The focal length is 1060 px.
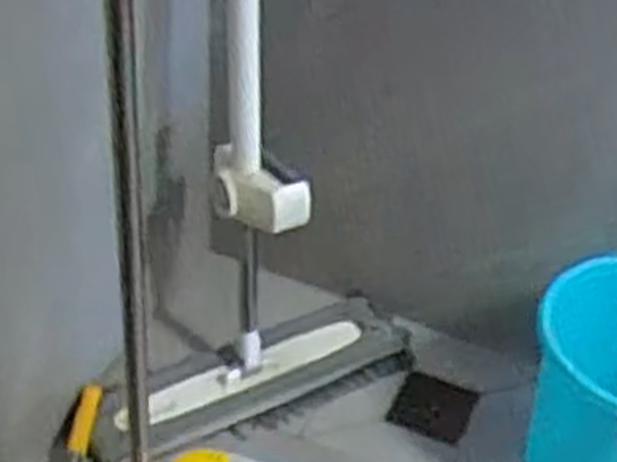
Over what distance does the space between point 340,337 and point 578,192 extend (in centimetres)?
36.1

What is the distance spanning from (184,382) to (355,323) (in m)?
0.234

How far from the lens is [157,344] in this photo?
129.9 centimetres

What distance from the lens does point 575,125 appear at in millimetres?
1270

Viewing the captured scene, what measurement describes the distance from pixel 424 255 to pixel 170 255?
1.054ft

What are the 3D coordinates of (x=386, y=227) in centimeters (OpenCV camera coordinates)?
(9.6, -0.5, 129.6)

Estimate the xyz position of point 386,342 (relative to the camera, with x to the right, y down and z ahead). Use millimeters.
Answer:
(100, 142, 1345)

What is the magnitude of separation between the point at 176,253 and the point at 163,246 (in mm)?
26

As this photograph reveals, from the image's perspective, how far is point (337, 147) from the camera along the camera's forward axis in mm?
1165

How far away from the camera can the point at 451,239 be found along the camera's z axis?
4.403ft

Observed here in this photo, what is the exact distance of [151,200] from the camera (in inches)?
50.72

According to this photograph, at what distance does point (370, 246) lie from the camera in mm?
1307

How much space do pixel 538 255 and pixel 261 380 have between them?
1.340 ft

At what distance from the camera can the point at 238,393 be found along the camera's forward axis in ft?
4.151

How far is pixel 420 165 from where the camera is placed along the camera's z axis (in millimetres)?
1238

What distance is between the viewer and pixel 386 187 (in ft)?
4.102

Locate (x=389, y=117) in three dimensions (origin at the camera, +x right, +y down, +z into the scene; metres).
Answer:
(0.088, -0.122, 1.151)

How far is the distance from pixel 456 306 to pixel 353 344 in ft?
0.572
